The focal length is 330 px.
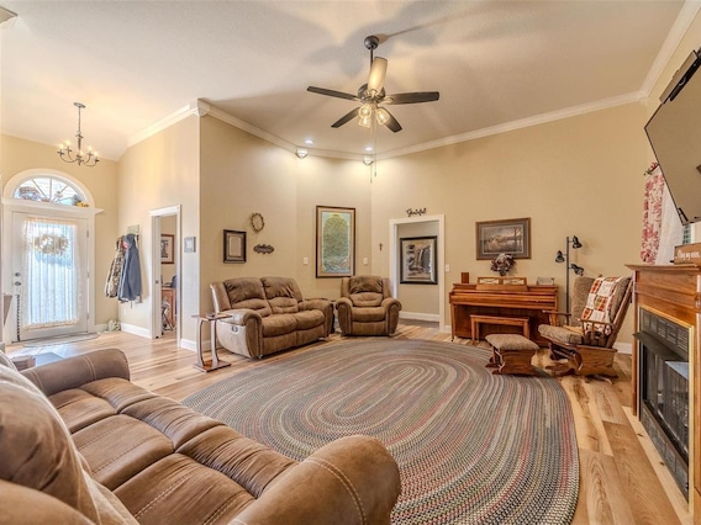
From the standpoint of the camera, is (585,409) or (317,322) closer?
(585,409)

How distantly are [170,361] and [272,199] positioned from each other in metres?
2.85

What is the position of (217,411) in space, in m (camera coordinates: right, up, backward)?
(-1.05, -1.18, -2.61)

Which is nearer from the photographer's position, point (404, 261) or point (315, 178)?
point (315, 178)

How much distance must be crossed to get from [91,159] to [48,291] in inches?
87.8

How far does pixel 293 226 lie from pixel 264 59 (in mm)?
2791

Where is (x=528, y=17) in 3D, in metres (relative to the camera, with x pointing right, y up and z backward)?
(1.55, 2.13, -2.86)

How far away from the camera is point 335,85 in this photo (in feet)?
13.0

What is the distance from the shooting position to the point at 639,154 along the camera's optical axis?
163 inches

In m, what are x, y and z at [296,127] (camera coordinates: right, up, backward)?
(-0.84, 2.12, -5.17)

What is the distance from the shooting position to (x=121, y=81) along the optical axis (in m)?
3.88

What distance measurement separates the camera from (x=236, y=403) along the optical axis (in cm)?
273

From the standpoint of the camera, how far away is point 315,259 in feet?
20.0

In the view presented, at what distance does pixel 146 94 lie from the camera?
13.7ft

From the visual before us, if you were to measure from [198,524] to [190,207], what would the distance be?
4.29 metres

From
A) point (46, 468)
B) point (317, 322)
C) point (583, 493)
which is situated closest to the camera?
point (46, 468)

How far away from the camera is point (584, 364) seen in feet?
10.7

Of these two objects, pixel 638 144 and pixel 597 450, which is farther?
pixel 638 144

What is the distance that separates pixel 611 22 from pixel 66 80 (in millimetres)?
5716

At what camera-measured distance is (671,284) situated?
6.02 ft

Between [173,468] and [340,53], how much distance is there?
11.9ft

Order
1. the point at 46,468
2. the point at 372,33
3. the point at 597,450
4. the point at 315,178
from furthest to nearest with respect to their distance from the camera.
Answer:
the point at 315,178 → the point at 372,33 → the point at 597,450 → the point at 46,468

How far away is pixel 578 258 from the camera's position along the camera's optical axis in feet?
14.8
